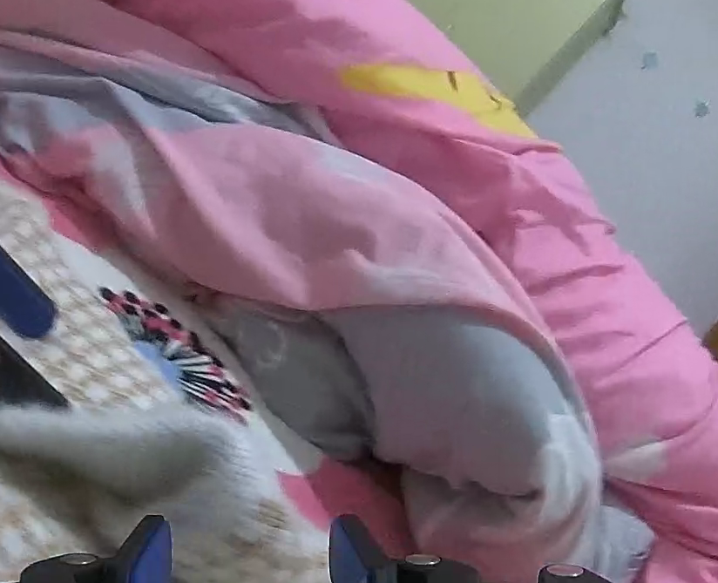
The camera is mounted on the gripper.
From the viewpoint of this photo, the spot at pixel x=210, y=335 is 16 inches away.
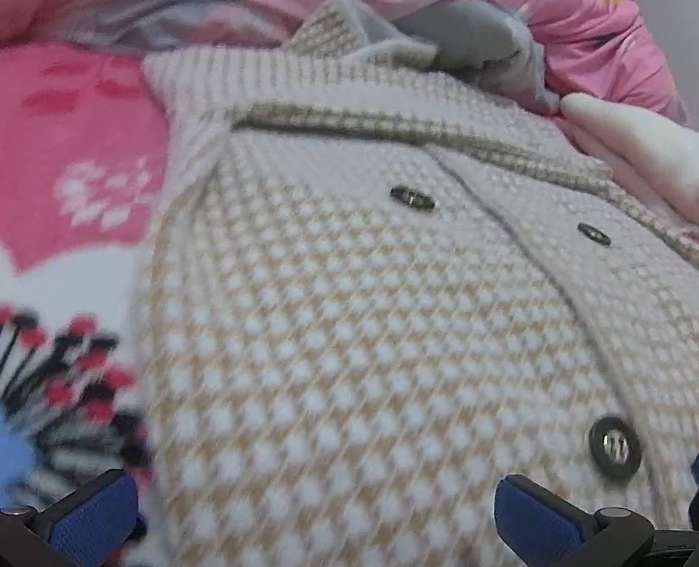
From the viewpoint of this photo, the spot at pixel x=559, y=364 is 9 inches away.
